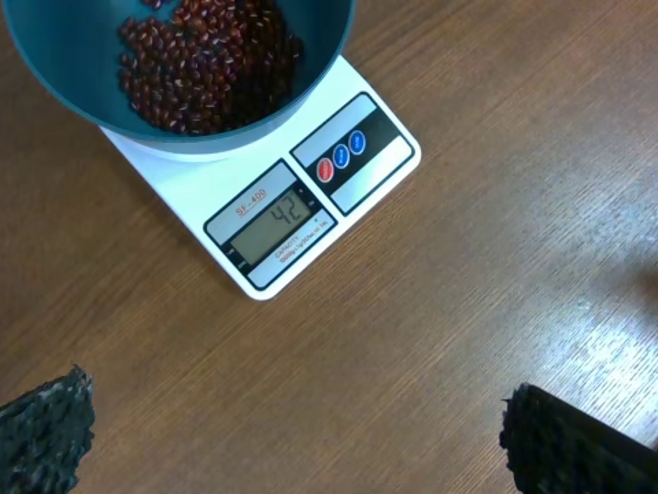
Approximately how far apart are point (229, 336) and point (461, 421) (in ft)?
0.536

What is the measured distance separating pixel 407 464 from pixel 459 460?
0.035 metres

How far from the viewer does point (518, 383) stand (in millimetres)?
307

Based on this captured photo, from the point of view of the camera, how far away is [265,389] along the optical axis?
28.6 cm

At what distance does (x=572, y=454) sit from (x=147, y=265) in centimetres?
26.6

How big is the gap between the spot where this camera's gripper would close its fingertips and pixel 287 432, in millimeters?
208

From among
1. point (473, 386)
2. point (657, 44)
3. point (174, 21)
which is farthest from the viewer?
point (657, 44)

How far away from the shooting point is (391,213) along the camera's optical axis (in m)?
0.314

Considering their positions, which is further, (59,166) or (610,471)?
(59,166)

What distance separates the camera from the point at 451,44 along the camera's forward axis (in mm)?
340

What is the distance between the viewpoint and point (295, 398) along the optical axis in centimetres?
28.7

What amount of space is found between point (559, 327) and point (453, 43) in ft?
0.727

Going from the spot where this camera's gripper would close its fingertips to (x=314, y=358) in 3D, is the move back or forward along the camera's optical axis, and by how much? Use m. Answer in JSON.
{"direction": "forward", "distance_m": 0.198}

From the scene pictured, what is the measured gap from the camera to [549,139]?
0.338 m

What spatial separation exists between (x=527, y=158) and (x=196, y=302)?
0.844ft

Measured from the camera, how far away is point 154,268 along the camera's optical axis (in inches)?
11.37

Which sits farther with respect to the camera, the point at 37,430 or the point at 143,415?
the point at 143,415

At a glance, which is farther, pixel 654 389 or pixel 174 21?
pixel 654 389

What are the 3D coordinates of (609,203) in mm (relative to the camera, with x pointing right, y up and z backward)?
(206, 32, -336)

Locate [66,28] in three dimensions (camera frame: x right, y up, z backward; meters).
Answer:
(-0.145, 0.121, -0.237)

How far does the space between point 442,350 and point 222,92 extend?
219 mm

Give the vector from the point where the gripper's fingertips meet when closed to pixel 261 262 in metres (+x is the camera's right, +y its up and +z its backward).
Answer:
(-0.037, 0.024, -0.186)

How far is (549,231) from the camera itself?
0.326 meters

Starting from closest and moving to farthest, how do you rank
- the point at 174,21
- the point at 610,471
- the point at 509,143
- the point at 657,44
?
1. the point at 610,471
2. the point at 174,21
3. the point at 509,143
4. the point at 657,44

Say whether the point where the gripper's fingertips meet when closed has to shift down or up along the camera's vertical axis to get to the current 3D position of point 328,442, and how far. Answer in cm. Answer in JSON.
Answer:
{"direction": "down", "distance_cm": 9.2}

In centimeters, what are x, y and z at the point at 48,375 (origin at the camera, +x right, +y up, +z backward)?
(-17.7, -8.1, -27.1)

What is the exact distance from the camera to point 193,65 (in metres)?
0.267
